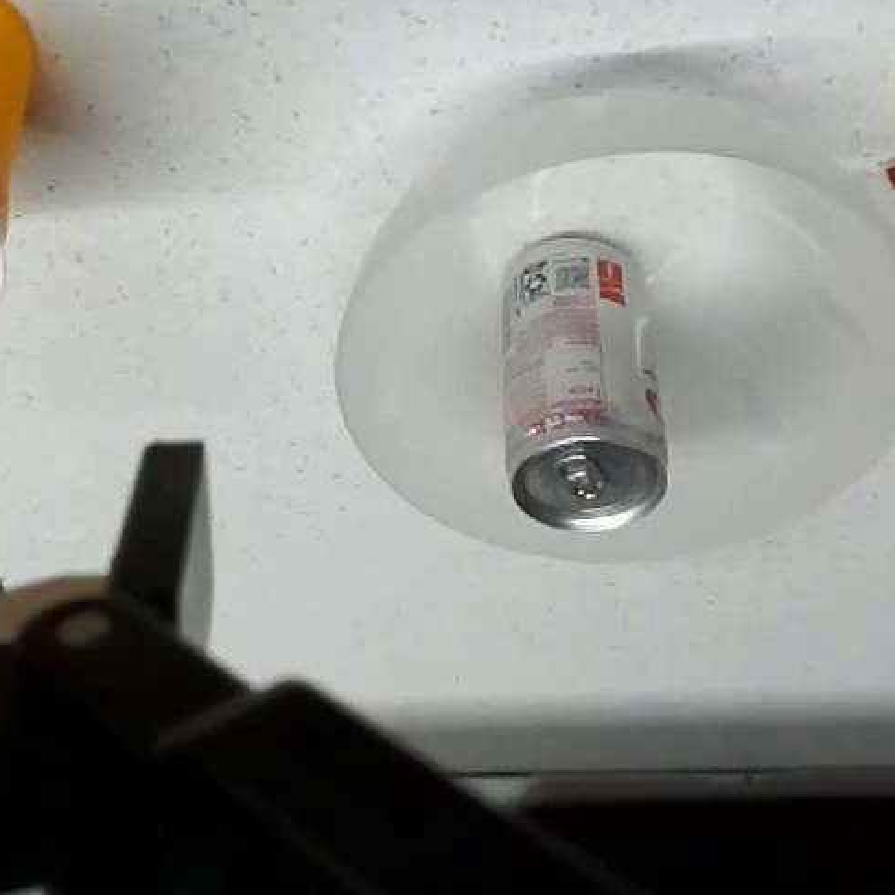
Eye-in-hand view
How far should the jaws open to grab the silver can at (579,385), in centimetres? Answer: The silver can at (579,385) is roughly 5.2 centimetres across.
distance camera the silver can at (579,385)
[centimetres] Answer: The silver can at (579,385) lies at roughly 46.9 centimetres from the camera.
